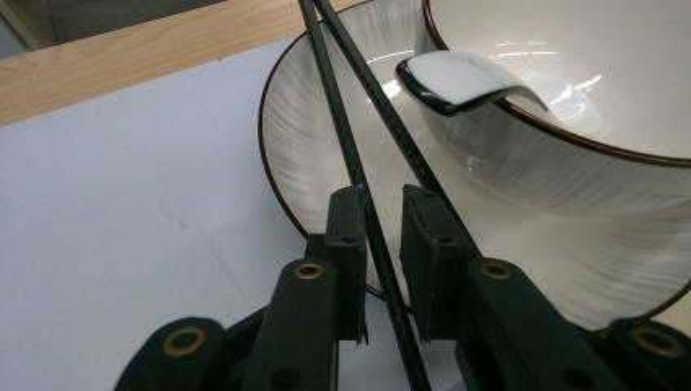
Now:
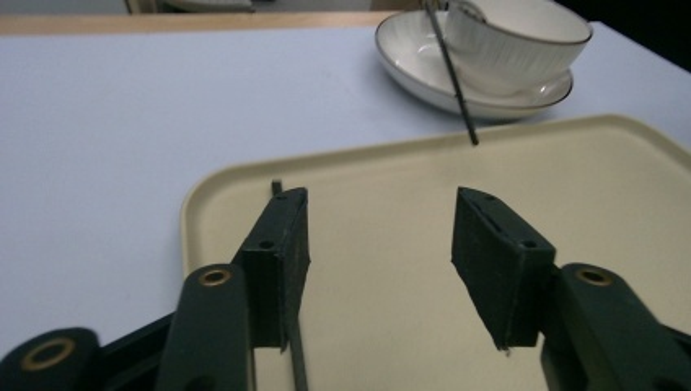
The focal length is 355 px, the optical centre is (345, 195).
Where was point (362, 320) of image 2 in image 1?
out of view
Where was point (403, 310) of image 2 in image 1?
out of view
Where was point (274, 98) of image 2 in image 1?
[48, 357]
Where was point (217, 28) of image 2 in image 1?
out of view
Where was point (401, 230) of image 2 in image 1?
out of view
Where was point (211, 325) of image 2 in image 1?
on the gripper
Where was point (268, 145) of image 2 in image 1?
out of view
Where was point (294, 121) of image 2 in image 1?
out of view
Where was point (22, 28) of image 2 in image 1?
out of view
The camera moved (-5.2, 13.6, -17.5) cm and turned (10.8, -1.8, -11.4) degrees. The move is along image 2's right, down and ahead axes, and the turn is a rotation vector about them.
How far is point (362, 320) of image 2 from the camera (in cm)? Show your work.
Same point in image 1: out of view, so can't triangulate
Estimated depth ≈ 17.0 cm
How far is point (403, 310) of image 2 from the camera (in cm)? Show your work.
Same point in image 1: out of view, so can't triangulate
Estimated depth ≈ 17.6 cm
